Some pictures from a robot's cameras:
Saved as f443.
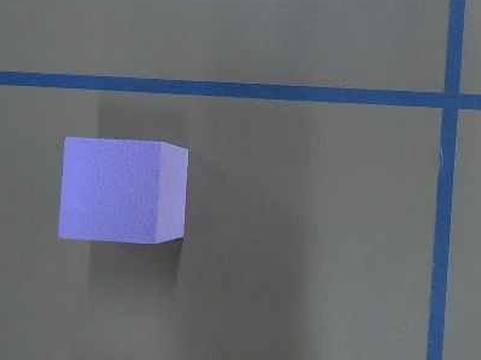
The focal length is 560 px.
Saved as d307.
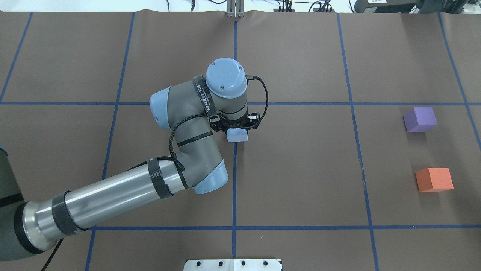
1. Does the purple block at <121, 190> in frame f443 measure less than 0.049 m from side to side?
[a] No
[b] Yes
a
